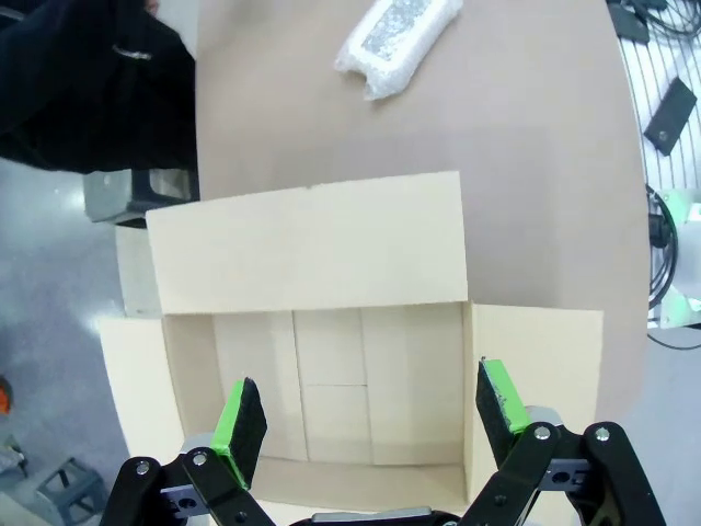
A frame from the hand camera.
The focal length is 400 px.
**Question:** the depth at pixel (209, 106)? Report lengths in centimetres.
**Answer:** I'd estimate 50.4 centimetres.

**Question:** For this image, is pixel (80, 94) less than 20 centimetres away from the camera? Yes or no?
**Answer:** No.

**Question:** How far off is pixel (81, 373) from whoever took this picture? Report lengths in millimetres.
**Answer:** Maybe 1826 millimetres.

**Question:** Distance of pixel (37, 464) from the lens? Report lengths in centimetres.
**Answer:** Pixel (37, 464) sits about 212.8 centimetres away.

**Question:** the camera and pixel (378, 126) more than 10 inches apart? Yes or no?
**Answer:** Yes.

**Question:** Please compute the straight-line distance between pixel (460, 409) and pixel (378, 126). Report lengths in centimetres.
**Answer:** The distance is about 37.3 centimetres.

